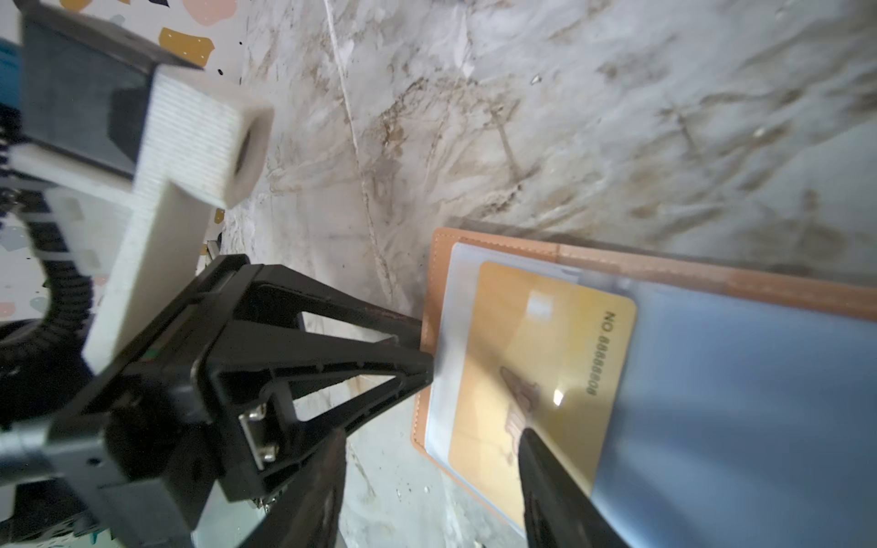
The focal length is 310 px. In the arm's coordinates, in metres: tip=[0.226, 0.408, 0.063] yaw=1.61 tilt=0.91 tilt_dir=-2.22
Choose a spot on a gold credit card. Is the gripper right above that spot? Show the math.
Gold credit card: at (549, 332)
Going straight down, the gripper lands at: (498, 416)
Gap right in the picture ≈ 0.022 m
Gap up in the picture ≈ 0.032 m
Picture right, in the arm's axes = (cos(yaw), sin(yaw)) = (cos(1.61), sin(1.61)) = (-0.039, 0.999)
Picture up, in the arm's axes = (-sin(yaw), cos(yaw)) = (-0.999, -0.039)
Move = gap right × picture right + gap up × picture up = 0.022 × (-0.039, 0.999) + 0.032 × (-0.999, -0.039) = (-0.033, 0.021) m
Target = tip + move = (0.226, 0.408) + (-0.033, 0.021) = (0.193, 0.429) m
Length of the move = √((-0.033)² + 0.021²) = 0.039 m
Lined up (within 0.02 m)? 0.039 ≥ 0.02, so no
